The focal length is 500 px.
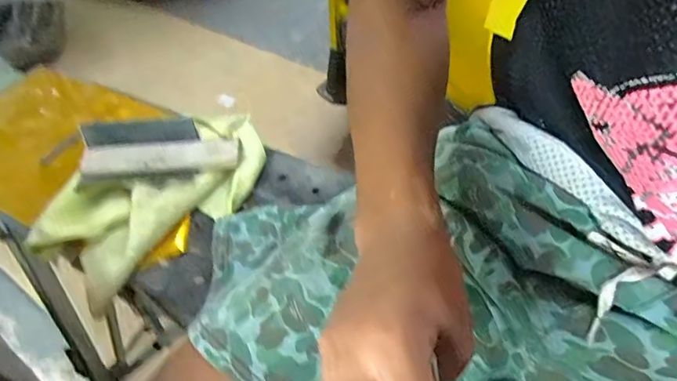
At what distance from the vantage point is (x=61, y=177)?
69.1 cm

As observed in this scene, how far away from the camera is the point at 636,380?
1.078 ft

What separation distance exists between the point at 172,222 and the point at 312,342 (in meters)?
0.28

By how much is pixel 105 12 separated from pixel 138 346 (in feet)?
6.31

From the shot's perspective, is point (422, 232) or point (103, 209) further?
point (103, 209)

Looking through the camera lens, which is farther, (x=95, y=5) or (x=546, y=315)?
(x=95, y=5)

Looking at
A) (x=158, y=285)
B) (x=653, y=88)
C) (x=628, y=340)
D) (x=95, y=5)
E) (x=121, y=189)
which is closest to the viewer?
(x=653, y=88)

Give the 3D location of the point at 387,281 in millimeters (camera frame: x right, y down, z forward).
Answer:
(25, 47, 259)

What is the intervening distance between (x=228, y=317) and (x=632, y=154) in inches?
12.34

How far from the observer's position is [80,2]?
2.29 m

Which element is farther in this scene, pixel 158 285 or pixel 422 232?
pixel 158 285

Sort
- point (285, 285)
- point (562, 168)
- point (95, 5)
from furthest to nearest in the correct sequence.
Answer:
1. point (95, 5)
2. point (285, 285)
3. point (562, 168)

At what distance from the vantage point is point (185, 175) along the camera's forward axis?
63.0 cm

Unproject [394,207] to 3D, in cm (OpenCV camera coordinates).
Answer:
(3.4, 1.0, 30.2)

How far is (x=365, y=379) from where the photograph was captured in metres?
0.24

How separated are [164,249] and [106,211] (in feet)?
0.30

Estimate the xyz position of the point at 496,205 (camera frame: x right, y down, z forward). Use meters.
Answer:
(0.121, 0.012, 0.381)

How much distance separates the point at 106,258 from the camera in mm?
573

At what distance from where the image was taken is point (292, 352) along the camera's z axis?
15.05 inches

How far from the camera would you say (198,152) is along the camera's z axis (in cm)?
63.5

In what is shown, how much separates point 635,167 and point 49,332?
1506mm

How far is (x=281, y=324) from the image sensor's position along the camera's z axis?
0.39m

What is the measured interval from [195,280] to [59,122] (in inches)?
15.03
